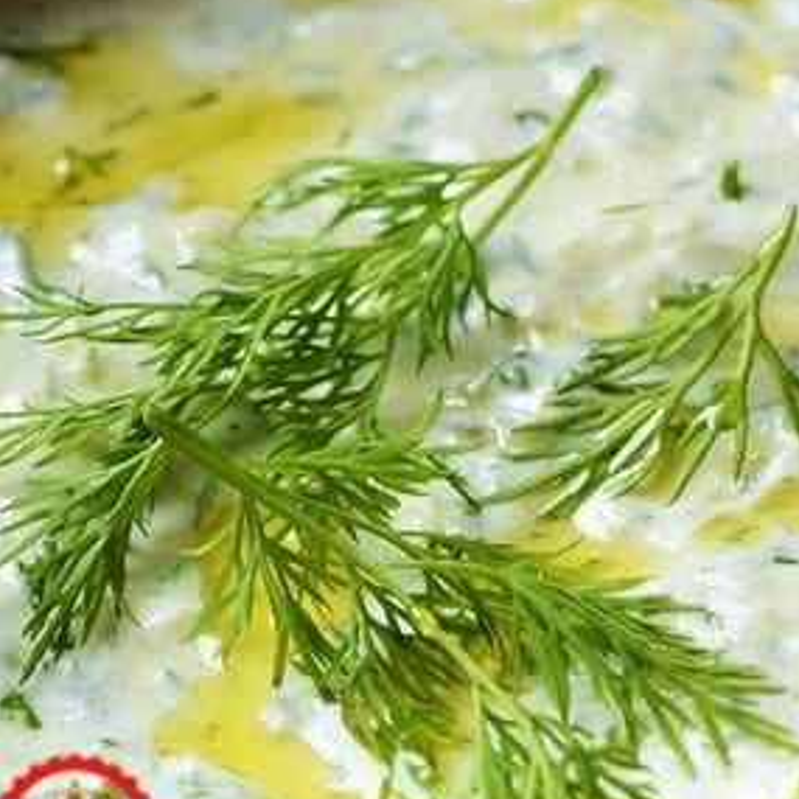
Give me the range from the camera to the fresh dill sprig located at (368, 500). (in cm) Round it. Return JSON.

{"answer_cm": 39}

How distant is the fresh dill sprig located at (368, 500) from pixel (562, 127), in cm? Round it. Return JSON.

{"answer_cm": 4}

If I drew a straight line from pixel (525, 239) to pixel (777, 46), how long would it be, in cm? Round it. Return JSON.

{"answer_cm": 4}

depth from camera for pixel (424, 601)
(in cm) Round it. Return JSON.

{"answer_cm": 38}

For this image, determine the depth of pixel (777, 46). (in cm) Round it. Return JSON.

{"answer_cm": 45}

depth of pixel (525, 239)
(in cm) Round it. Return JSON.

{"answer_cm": 42}

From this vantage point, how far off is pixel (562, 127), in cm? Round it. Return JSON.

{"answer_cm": 42}

